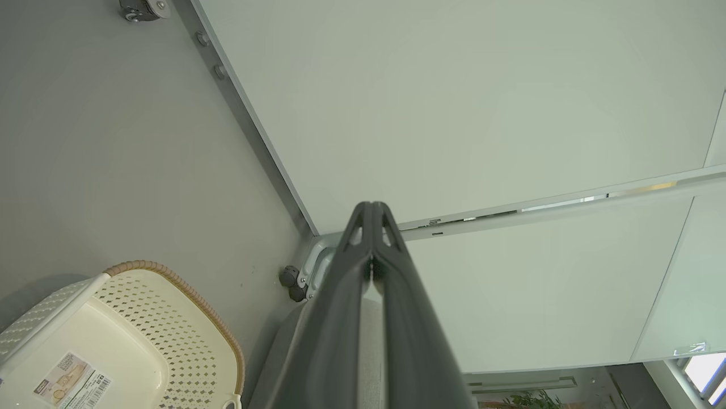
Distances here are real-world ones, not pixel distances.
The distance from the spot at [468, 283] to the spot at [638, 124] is 26.9 inches.
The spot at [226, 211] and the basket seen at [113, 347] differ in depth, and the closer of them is the basket seen at [113, 347].
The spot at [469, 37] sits 23.6 inches from the camera.
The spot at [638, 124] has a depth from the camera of 25.8 inches.
